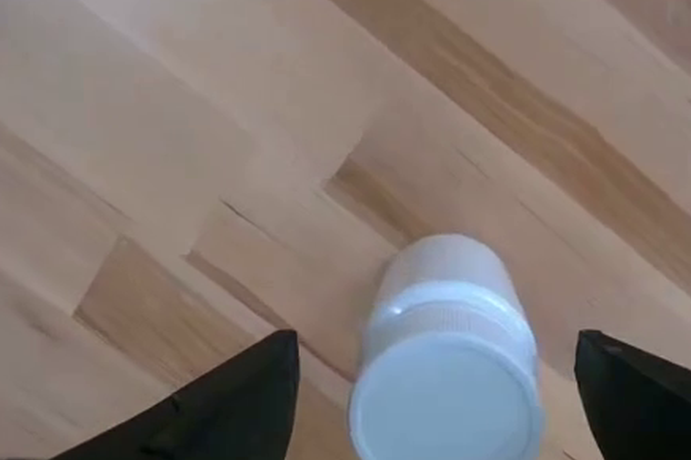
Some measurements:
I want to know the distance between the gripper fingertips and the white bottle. The fingertips are 0.7 in from the white bottle.
